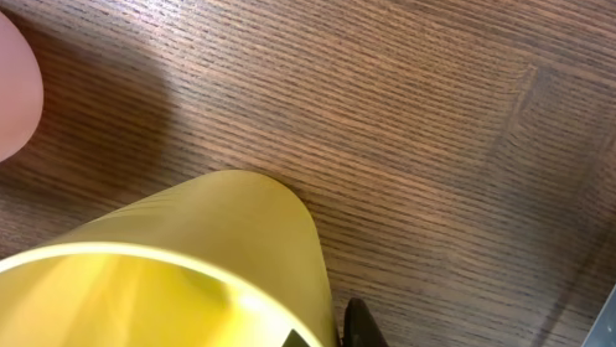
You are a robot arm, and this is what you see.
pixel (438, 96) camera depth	14 cm
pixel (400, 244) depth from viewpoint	15 cm
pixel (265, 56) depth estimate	14 cm
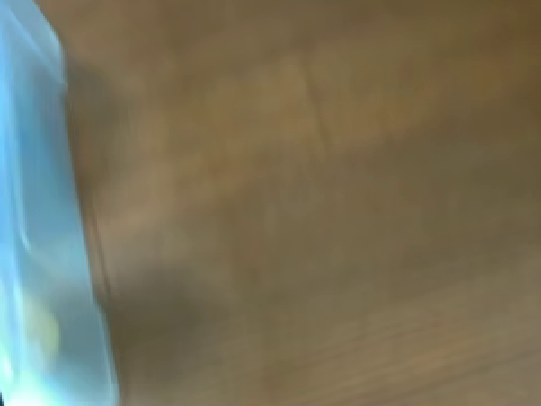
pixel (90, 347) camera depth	36 cm
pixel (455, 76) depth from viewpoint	40 cm
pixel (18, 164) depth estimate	34 cm
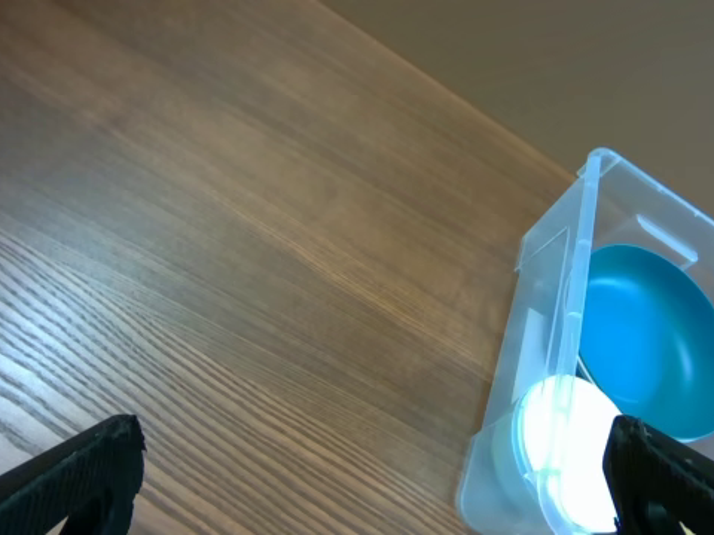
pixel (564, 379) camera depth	32 cm
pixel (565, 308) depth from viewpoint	36 cm
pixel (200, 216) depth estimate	43 cm
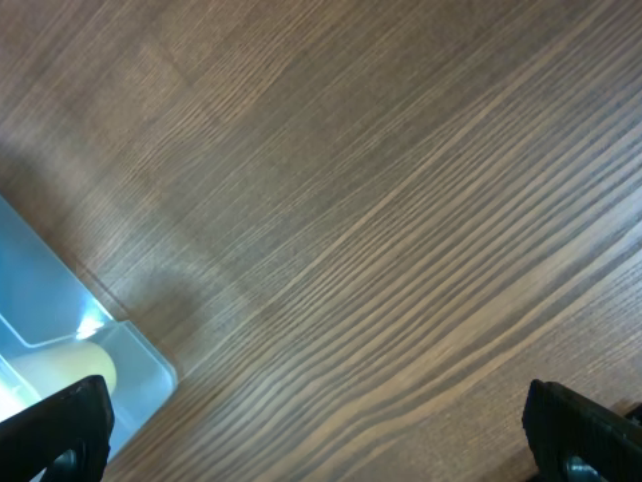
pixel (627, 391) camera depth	30 cm
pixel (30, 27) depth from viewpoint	36 cm
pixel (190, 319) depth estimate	36 cm
